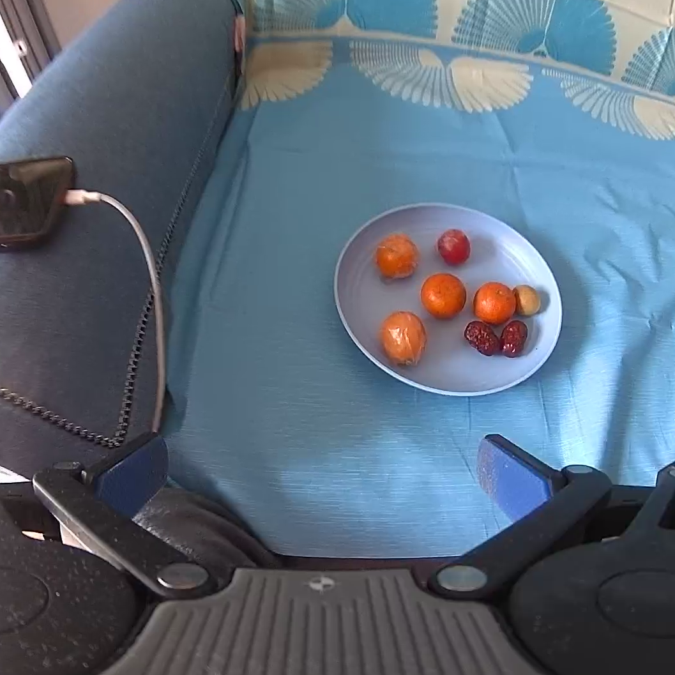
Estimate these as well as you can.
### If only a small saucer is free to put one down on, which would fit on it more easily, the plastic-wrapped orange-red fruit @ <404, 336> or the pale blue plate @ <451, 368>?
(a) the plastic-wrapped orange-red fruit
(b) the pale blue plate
(a) the plastic-wrapped orange-red fruit

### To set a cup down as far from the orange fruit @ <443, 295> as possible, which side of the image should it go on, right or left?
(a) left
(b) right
(a) left

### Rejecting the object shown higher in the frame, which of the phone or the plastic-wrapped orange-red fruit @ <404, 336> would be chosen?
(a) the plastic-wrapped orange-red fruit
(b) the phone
(a) the plastic-wrapped orange-red fruit

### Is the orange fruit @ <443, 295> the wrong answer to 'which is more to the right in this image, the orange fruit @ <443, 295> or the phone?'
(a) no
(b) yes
(a) no

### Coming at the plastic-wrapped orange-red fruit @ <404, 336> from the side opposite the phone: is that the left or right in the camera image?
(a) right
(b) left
(a) right

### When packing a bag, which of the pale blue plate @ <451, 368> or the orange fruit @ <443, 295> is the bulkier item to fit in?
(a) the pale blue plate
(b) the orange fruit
(a) the pale blue plate

